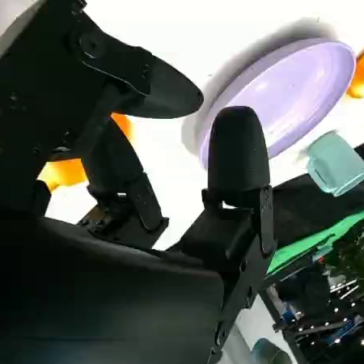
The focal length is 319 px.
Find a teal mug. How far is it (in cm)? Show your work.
Position in the image: (339, 166)
Opposite edges: (315, 182), (352, 148)
Apparent size = √((352 − 315)² + (182 − 148)²) = 50 px
Real size ≈ 8.5 cm
Distance = focal length × real size / apparent size = 319 × 8.5 / 50 = 54.2 cm
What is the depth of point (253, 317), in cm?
178.1
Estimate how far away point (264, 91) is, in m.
0.318
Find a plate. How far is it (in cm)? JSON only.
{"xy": [294, 81], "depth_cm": 33.1}
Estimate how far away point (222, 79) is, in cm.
26.8
